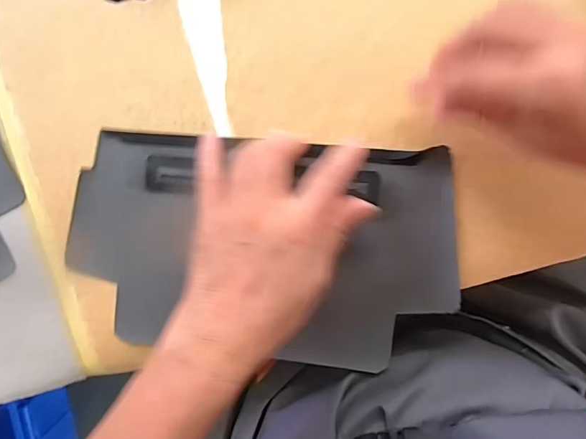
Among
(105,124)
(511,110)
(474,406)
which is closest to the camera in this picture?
(511,110)

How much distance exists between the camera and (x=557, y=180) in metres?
0.303

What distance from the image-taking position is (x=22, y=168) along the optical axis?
0.342 m

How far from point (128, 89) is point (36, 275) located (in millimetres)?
171

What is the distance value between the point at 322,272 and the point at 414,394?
0.413 ft

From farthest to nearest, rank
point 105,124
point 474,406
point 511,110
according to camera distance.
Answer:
point 105,124, point 474,406, point 511,110

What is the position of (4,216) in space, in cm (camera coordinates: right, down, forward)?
(-23.5, -0.3, 35.0)

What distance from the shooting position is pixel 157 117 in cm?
32.9

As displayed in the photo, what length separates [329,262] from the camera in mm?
264

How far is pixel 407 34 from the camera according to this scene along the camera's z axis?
30.4 centimetres

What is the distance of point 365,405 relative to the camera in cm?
31.5

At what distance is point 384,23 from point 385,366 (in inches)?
9.81

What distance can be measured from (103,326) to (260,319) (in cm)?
17.2

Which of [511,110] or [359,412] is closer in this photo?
[511,110]

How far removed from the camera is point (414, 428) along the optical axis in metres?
0.299

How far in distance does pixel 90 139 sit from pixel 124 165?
0.033 metres

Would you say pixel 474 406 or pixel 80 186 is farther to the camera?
pixel 80 186

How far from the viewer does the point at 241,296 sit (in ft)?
0.793

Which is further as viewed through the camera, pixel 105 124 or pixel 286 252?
pixel 105 124

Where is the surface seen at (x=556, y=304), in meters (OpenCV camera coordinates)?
(0.234, 0.076, 0.390)

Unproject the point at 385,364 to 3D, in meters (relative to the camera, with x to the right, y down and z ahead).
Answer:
(0.069, 0.109, 0.327)

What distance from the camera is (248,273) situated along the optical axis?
0.798 feet

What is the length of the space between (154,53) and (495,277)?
30.1cm
